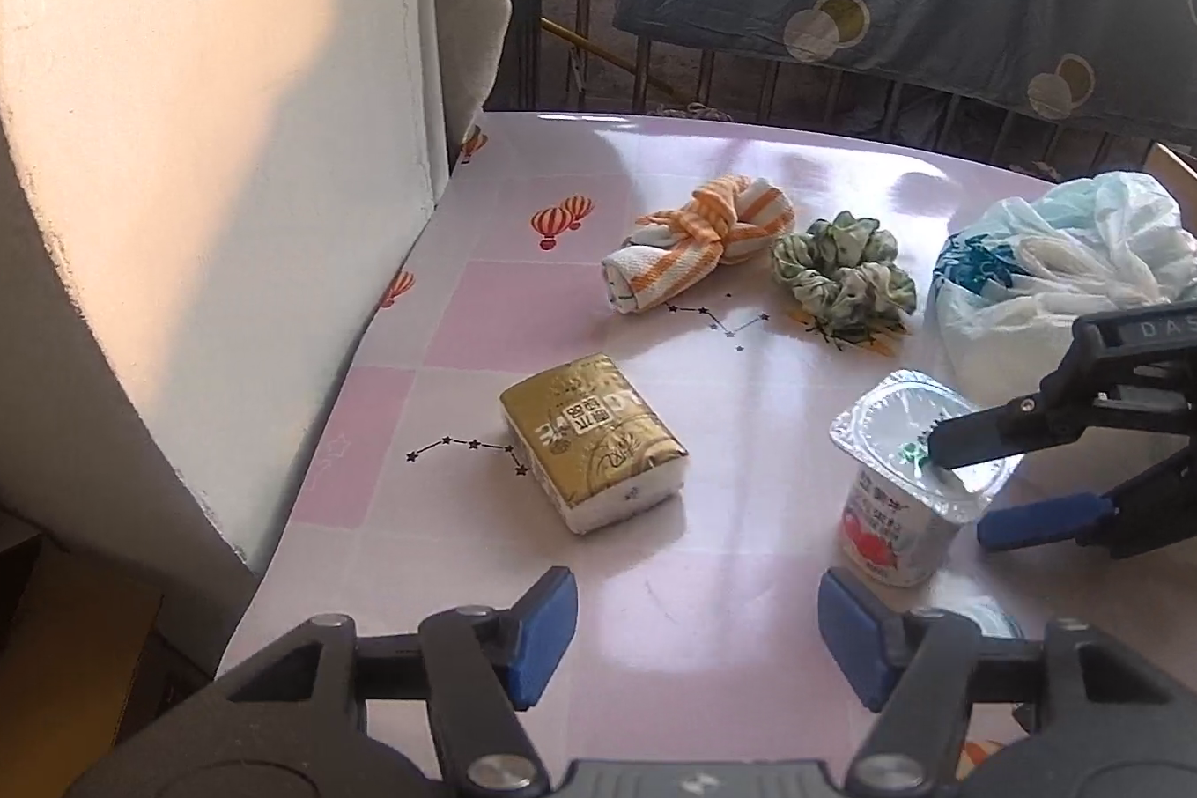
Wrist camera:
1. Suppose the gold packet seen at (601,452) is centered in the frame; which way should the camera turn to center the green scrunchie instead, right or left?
Right.
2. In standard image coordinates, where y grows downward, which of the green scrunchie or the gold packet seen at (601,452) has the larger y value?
The gold packet.
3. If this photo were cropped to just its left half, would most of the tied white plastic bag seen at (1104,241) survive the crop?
No.
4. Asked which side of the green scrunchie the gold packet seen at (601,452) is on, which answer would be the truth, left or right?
Left.
